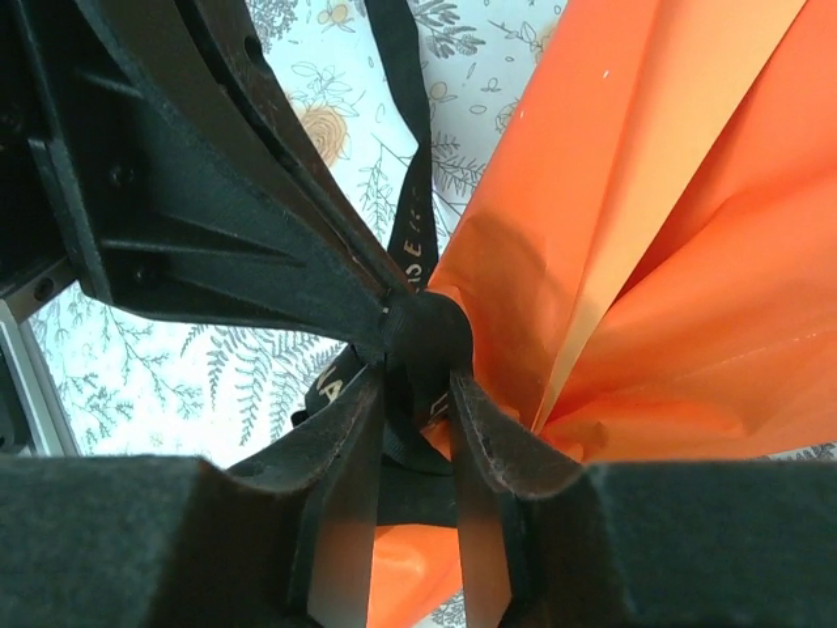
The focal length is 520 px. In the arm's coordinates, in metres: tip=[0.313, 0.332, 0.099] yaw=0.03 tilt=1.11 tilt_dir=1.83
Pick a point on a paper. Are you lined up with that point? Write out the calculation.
Paper: at (654, 196)
Spot straight below the gripper: (415, 378)
Error right in the picture ≈ 0.068 m
Error up in the picture ≈ 0.054 m
Picture right, in the arm's axes = (cos(yaw), sin(yaw)) = (cos(0.03), sin(0.03)) = (1.000, 0.030)
Picture up, in the arm's axes = (-sin(yaw), cos(yaw)) = (-0.030, 1.000)
Move = error right × picture right + error up × picture up = 0.068 × (1.000, 0.030) + 0.054 × (-0.030, 1.000) = (0.066, 0.056) m
Goal = tip + move = (0.313, 0.332) + (0.066, 0.056) = (0.379, 0.388) m
Length of the move = √(0.066² + 0.056²) = 0.087 m
Lined up (within 0.02 m)? 0.087 ≥ 0.02, so no
